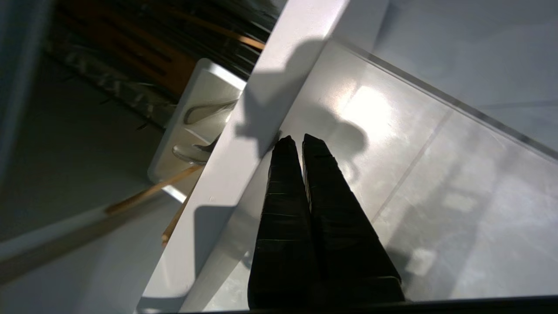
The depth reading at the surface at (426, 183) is 32.0 inches.
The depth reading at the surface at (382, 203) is 33.6 inches.
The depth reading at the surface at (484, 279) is 31.9 inches.
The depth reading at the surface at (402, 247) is 33.7 inches.
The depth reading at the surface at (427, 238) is 32.9 inches.
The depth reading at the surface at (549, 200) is 29.2 inches.
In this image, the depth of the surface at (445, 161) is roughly 31.2 inches.
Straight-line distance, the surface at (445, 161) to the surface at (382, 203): 8.4 inches.
